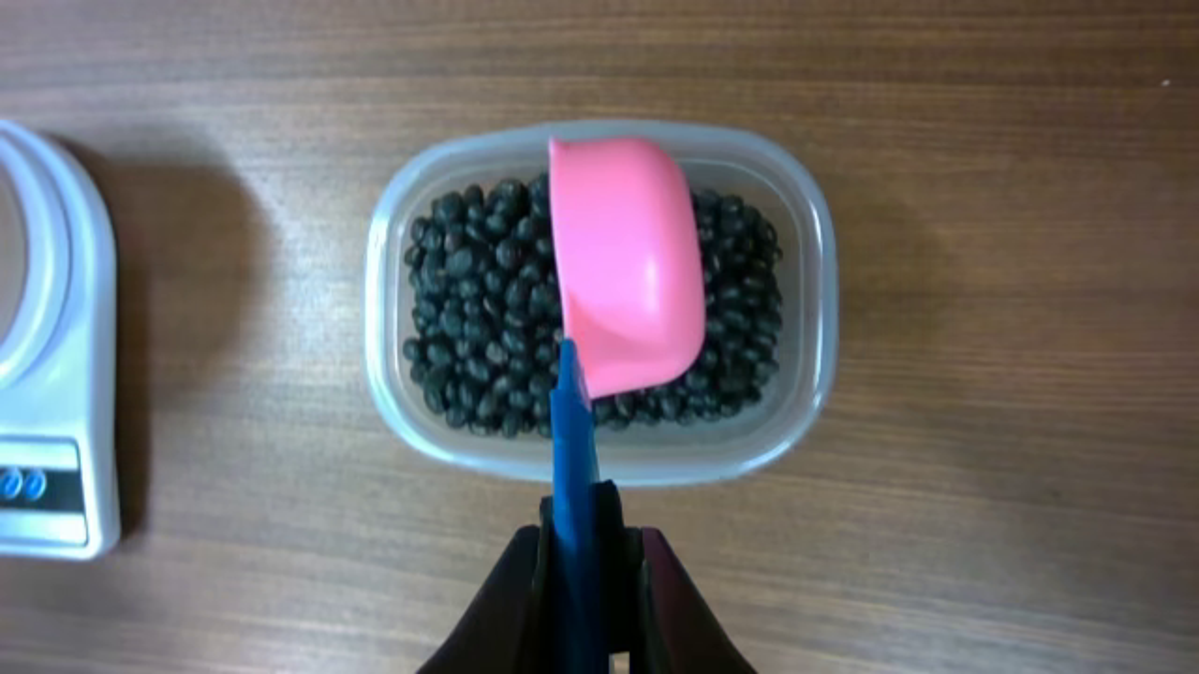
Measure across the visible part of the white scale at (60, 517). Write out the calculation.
True size ≈ 20.3 cm
Edges: (59, 148), (59, 556)
Apparent size = 556 - 148 = 408 px
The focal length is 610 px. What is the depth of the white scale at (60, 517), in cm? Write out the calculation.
Depth = focal length × true size / apparent size = 610 × 20.3 / 408 = 30.4 cm
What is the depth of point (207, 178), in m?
0.31
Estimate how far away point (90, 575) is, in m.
0.32
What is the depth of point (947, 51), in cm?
25.4
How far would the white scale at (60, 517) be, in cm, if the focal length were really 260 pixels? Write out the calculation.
Depth = focal length × true size / apparent size = 260 × 20.3 / 408 = 12.9 cm
